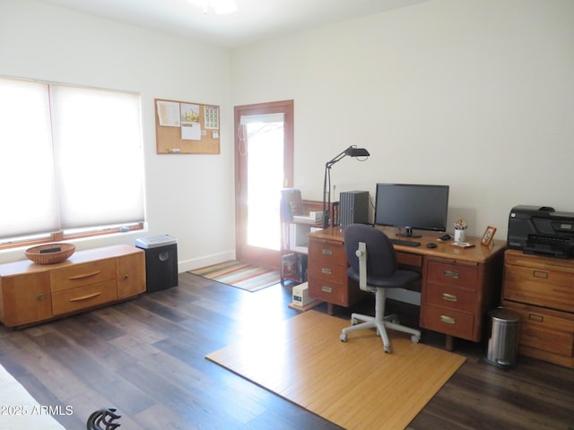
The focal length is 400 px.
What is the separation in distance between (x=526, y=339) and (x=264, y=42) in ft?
13.0

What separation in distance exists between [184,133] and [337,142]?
179 cm

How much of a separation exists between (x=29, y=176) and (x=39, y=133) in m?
0.40

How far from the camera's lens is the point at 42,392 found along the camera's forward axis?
2.40m

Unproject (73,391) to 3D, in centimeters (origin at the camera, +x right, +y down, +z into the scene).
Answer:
(-128, 106, 242)

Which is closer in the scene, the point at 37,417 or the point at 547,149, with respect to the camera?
the point at 37,417

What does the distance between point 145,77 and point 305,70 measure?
1.71m

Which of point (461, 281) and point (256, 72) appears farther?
point (256, 72)

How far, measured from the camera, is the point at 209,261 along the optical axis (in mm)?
5148

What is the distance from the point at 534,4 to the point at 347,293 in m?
2.62

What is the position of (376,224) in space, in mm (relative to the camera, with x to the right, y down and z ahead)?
(795, 84, 3604)

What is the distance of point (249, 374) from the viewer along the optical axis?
2.61 m

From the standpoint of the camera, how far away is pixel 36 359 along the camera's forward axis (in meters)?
2.78

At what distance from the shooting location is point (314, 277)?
3598 mm

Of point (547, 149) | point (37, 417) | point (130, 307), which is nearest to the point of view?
point (37, 417)

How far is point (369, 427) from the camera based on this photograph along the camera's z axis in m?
2.10

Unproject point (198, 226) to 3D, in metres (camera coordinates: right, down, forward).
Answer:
(-1.09, 0.14, 4.99)

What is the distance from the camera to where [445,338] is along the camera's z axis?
3.12 meters

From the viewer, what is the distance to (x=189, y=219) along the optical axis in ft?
16.0

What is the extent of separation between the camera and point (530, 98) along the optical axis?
121 inches

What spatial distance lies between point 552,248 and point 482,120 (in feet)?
3.83

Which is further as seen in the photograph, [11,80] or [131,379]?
[11,80]

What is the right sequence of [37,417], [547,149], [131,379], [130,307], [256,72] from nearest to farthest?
[37,417]
[131,379]
[547,149]
[130,307]
[256,72]
